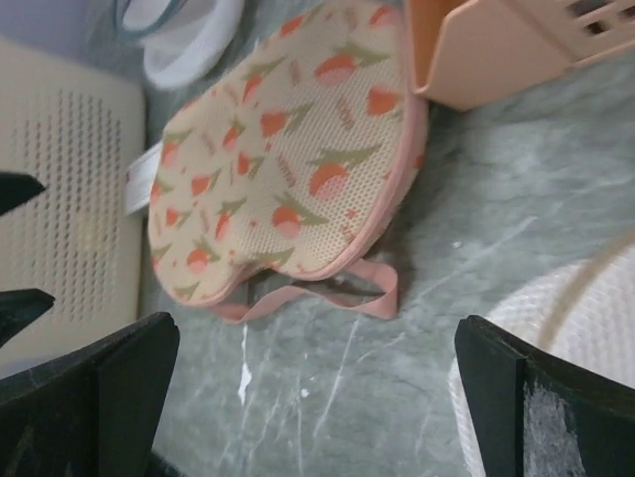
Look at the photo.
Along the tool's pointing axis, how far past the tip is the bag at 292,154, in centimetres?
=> 15.8
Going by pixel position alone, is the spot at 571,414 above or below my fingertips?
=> below
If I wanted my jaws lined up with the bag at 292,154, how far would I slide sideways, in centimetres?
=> left 2.1
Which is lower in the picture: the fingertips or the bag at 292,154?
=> the fingertips
